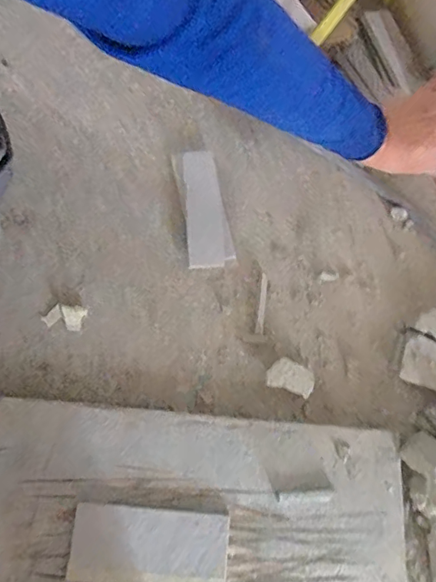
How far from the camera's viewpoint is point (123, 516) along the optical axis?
1.512ft

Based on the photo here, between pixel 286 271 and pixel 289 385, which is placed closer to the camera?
pixel 289 385

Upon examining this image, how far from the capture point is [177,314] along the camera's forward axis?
0.544 meters

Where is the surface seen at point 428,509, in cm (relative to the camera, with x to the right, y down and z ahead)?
(21.3, 22.0, 47.9)

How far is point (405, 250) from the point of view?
22.22 inches

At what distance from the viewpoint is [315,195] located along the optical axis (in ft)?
1.920

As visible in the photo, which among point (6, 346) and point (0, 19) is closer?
point (6, 346)

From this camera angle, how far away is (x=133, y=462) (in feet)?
1.580

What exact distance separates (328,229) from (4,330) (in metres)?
0.403

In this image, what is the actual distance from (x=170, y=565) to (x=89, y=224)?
37.9 cm

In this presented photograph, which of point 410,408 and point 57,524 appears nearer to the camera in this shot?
point 57,524

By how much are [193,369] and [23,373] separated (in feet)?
0.628

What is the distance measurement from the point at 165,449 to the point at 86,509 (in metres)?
0.092

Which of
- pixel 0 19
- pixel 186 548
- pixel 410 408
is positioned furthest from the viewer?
pixel 0 19

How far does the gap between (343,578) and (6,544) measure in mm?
328

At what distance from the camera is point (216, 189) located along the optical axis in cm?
57.0

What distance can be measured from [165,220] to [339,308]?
0.769 feet

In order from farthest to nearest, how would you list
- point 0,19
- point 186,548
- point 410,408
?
point 0,19, point 410,408, point 186,548

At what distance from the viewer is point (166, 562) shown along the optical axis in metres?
0.451

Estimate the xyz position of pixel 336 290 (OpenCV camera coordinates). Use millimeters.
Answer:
(141, -1, 550)

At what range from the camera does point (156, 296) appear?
21.60 inches

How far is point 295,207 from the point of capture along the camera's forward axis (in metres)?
0.582

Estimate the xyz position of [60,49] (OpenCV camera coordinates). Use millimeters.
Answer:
(-214, -329, 618)
